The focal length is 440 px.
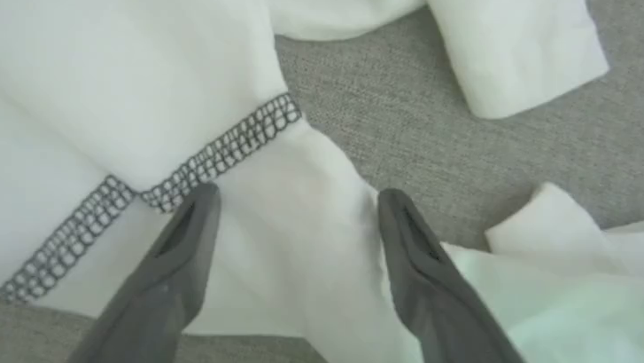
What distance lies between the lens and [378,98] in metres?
0.120

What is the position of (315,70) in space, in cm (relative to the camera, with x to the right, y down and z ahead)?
(-0.2, -3.0, 11.7)

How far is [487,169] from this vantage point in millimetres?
129

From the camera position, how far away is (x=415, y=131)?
12.3cm

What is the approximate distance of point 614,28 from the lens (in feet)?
0.470

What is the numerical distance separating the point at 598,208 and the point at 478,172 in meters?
0.042

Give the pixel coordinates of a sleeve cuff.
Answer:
(510,43)

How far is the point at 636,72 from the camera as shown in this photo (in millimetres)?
145

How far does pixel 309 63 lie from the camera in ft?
0.381

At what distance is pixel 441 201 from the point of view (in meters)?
0.125

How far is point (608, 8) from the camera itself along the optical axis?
143 millimetres

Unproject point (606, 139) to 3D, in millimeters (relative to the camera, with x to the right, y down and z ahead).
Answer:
(87, -13, 141)

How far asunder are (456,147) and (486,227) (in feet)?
0.079
